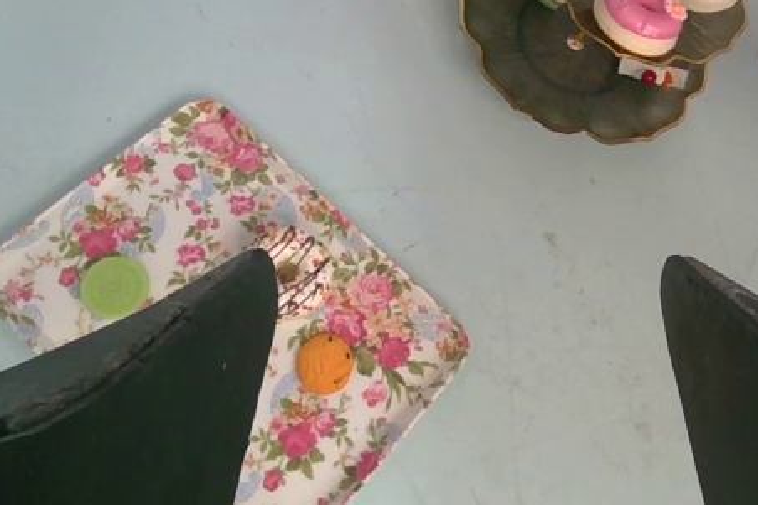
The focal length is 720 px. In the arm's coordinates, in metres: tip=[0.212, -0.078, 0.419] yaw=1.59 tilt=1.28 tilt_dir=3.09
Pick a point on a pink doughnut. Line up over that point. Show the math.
Pink doughnut: pixel (638, 12)
Spot straight below the gripper: (328, 423)
Error right in the picture ≈ 0.193 m
Error up in the picture ≈ 0.279 m
Picture right, in the arm's axes = (cos(yaw), sin(yaw)) = (cos(1.59), sin(1.59)) = (-0.019, 1.000)
Picture up, in the arm's axes = (-sin(yaw), cos(yaw)) = (-1.000, -0.019)
Move = error right * picture right + error up * picture up = 0.193 * (-0.019, 1.000) + 0.279 * (-1.000, -0.019) = (-0.283, 0.188) m
Target = tip + move = (0.212, -0.078) + (-0.283, 0.188) = (-0.071, 0.110) m
Length of the move = sqrt((-0.283)^2 + 0.188^2) = 0.340 m
Lined up before moving (within 0.02 m)? 0.340 >= 0.02, so no
